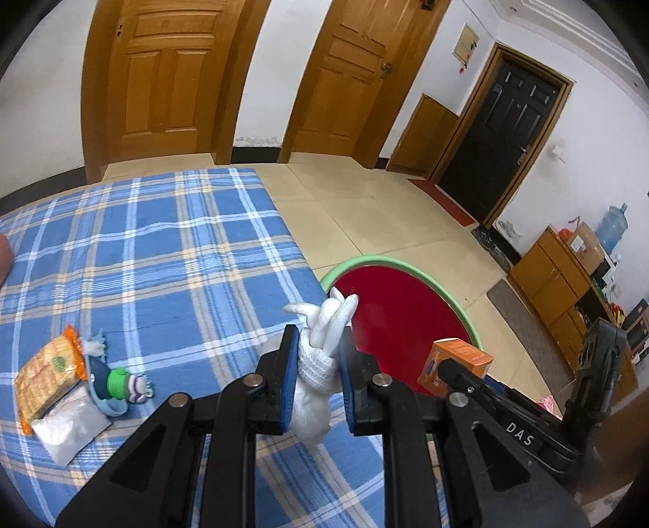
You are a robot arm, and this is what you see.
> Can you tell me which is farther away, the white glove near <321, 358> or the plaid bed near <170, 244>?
plaid bed
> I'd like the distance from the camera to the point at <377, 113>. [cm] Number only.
186.1
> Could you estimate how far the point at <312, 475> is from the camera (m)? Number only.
0.129
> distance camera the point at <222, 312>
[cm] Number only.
19.6
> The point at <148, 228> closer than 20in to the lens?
Yep.
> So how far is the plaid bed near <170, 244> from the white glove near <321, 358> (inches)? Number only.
8.0
